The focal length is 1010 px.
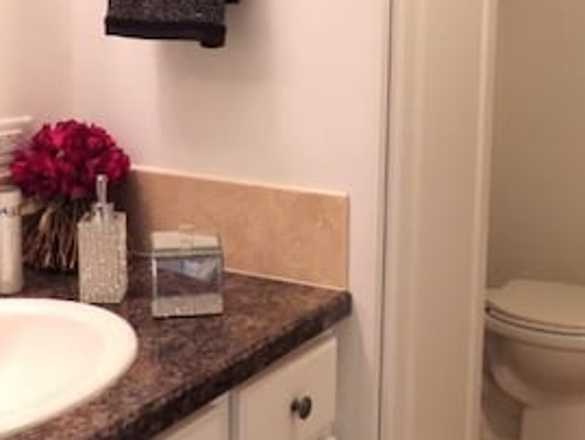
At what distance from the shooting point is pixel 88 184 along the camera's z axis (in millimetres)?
1708

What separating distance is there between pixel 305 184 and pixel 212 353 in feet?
1.30

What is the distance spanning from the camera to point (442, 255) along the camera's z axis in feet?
5.94

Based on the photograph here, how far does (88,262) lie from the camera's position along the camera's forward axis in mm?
1563

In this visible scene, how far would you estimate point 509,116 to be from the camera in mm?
3217

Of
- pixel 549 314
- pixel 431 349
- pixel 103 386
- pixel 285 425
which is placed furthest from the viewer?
pixel 549 314

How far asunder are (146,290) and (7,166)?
357 mm

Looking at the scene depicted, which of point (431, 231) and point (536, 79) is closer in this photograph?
point (431, 231)

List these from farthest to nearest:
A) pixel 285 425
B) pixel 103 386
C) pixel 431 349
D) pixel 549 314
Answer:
pixel 549 314, pixel 431 349, pixel 285 425, pixel 103 386

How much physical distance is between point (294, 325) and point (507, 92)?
6.31 ft

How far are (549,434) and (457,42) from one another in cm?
145

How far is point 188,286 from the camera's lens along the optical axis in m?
1.54

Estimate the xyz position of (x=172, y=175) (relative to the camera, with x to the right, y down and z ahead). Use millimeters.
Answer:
(-208, -80, 1792)

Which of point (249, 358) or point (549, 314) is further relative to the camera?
point (549, 314)

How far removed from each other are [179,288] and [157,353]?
0.19m

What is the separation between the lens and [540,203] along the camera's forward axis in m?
3.23

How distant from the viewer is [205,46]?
165 cm

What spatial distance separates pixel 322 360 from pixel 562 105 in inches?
71.0

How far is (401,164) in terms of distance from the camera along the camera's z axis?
1.61m

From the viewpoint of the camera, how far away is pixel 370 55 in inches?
61.1

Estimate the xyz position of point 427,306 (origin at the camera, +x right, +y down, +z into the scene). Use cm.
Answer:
(24, 15, 177)

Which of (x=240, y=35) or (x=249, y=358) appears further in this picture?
(x=240, y=35)

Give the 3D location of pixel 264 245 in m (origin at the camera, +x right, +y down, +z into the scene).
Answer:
(-0.05, 0.04, 1.71)
